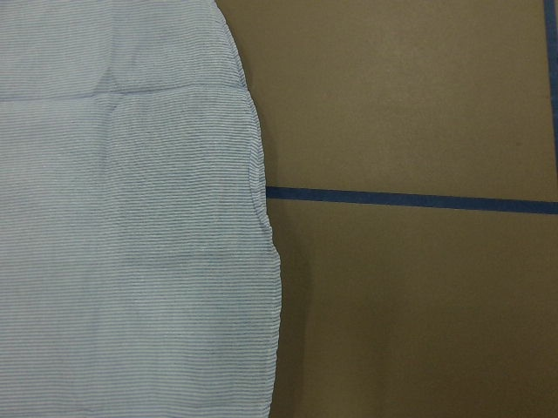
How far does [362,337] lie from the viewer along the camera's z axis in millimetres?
298

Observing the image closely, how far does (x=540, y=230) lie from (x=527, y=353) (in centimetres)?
9.1

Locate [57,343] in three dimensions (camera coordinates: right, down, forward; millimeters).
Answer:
(-164, 100, 296)

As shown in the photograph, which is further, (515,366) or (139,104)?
(139,104)

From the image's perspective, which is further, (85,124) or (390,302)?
(85,124)

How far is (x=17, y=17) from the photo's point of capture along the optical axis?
381 mm

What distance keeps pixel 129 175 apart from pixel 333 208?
16.5 centimetres

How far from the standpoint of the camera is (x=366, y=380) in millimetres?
292

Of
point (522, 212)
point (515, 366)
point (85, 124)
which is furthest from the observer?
point (85, 124)

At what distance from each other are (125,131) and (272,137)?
0.124 m

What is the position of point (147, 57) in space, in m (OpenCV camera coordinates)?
(-0.117, -0.133, 0.355)

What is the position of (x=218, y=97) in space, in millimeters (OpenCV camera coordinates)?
(-52, -93, 340)

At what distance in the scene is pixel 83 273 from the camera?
1.001ft

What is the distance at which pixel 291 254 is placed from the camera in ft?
1.035

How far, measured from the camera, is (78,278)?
30.5cm

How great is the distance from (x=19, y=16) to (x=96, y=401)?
354mm

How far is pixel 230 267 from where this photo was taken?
0.997ft

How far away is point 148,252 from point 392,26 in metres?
0.282

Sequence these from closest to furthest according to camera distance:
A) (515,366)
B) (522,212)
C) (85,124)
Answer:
(515,366), (522,212), (85,124)

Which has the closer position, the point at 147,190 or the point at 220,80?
the point at 147,190

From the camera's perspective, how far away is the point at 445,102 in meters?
0.335

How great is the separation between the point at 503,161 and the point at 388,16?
16.0 centimetres

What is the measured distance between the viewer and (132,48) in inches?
14.11
